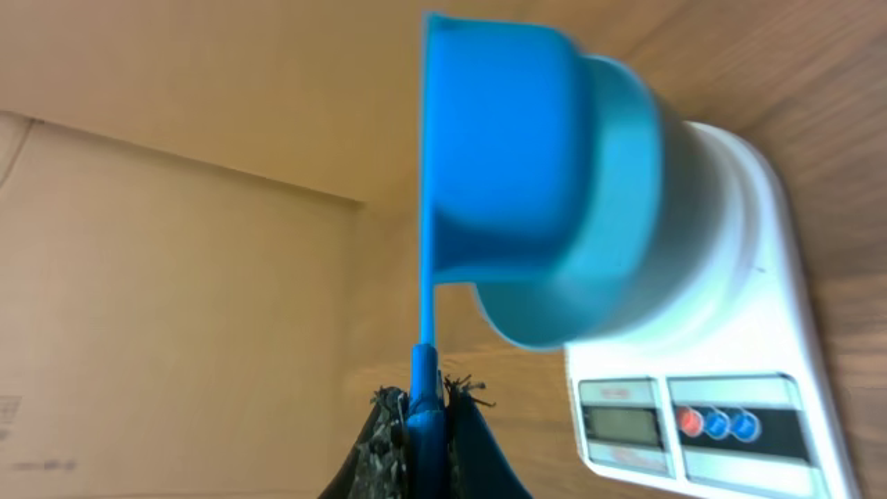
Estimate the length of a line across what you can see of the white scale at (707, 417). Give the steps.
Actual span ≈ 15.2 cm
Edge pixels: (567, 362), (807, 302)
Span in pixels = √((807 - 567)² + (362 - 302)²) = 247 px
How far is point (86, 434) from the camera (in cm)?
69.1
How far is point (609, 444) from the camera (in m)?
0.290
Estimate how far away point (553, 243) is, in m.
0.181
